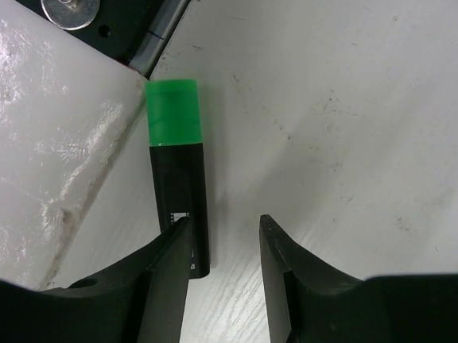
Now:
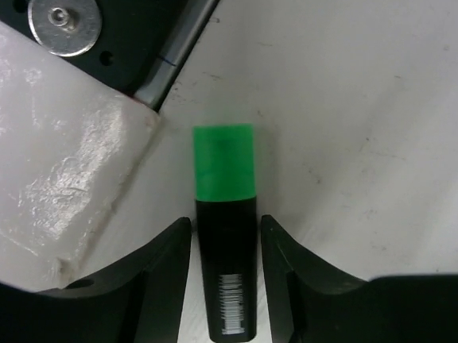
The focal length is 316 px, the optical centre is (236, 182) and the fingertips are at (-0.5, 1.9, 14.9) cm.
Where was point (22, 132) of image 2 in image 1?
[34, 96]
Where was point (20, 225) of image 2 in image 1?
[29, 178]
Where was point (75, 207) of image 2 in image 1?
[77, 163]
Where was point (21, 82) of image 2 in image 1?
[33, 54]
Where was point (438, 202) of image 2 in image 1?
[397, 156]
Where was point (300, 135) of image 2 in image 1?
[270, 96]
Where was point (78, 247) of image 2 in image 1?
[79, 198]
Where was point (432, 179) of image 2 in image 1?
[390, 135]
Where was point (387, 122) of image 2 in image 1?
[347, 84]
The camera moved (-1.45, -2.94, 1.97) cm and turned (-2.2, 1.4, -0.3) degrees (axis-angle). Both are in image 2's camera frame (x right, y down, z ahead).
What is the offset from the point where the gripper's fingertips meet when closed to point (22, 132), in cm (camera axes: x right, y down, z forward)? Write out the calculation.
Match in image 1: (34, 96)
Lens distortion: small
Without the rotation = (34, 96) rotated by (2.2, -1.4, 0.3) degrees = (21, 80)
Parallax in y = 80 − 132 = -52 px
Pixels from centre = 80 − 182 = -102 px
Depth = (focal length × move down − pixels from centre × move ahead) ÷ parallax = (316 × (-2.94) − (-102) × 1.97) ÷ (-52) = (-929.04 − (-200.94)) ÷ (-52) = -728.1 ÷ (-52) = 14.0 cm
Right of the camera = (x − centre x) × depth ÷ focal length = (22 − 236) × 14.0 ÷ 316 = -9.5 cm
Down from the camera = (y − centre y) × depth ÷ focal length = (132 − 182) × 14.0 ÷ 316 = -2.2 cm
From the fingertips = (right, down, depth) − fingertips = (-9.5, -2.2, 14.0) − (-0.5, 1.9, 14.9) = (-9.0, -4.1, -0.9) cm
Would the fingertips close on that exact spot? no
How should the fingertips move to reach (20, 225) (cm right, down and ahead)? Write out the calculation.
Match in image 1: (29, 178)
Lens distortion: small
Without the rotation = (29, 178) rotated by (2.2, -1.4, 0.3) degrees = (18, 165)
Parallax in y = 165 − 225 = -60 px
Pixels from centre = 165 − 182 = -17 px
Depth = (focal length × move down − pixels from centre × move ahead) ÷ parallax = (316 × (-2.94) − (-17) × 1.97) ÷ (-60) = (-929.04 − (-33.49)) ÷ (-60) = -895.55 ÷ (-60) = 14.9 cm
Right of the camera ≈ -10.4 cm
Down from the camera ≈ 2.1 cm
From the fingertips = (right, down, depth) − fingertips = (-10.4, 2.1, 14.9) − (-0.5, 1.9, 14.9) = (-9.9, 0.2, 0.0) cm
Would the fingertips close on that exact spot? no
